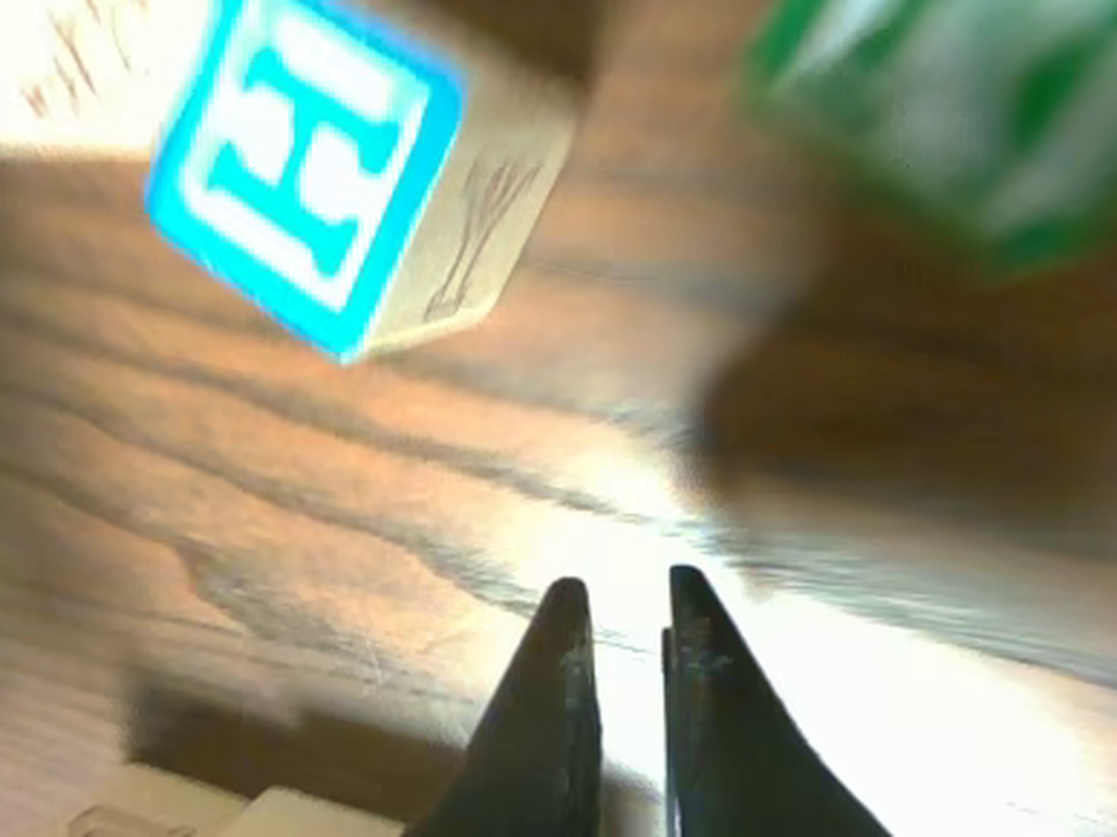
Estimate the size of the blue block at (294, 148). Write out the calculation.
Physical size ≈ 3.1 cm
Edges: (234, 286), (356, 11)
Size in the image = √((356 - 234)² + (286 - 11)²) = 301 px
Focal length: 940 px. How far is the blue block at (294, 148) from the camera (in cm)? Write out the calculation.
Depth = focal length · physical size / size in the image = 940 · 3.1 / 301 = 9.7 cm
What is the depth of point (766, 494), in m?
0.112
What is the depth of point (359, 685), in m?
0.137
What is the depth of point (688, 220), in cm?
11.1
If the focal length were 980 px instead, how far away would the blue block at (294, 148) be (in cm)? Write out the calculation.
Depth = focal length · physical size / size in the image = 980 · 3.1 / 301 = 10.1 cm
